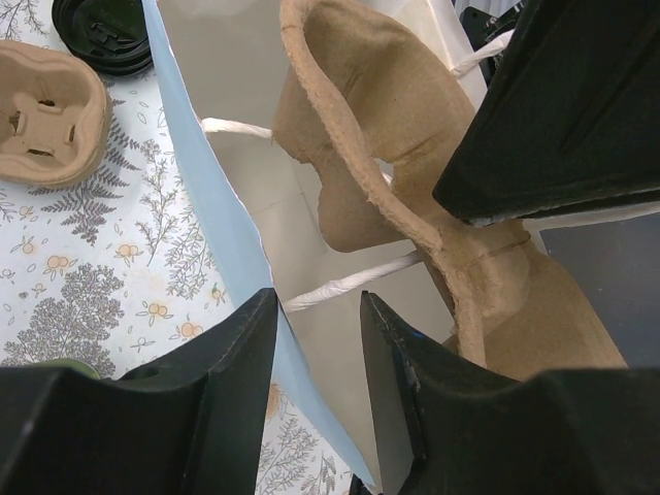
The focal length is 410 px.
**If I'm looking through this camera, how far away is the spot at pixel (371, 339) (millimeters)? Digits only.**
115

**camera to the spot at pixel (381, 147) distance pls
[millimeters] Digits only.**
181

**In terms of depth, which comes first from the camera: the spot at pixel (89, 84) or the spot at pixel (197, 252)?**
spot at pixel (89, 84)

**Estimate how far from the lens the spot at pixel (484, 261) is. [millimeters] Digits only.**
121

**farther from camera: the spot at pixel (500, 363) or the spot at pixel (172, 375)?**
spot at pixel (500, 363)

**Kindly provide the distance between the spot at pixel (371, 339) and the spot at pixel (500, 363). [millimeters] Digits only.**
66

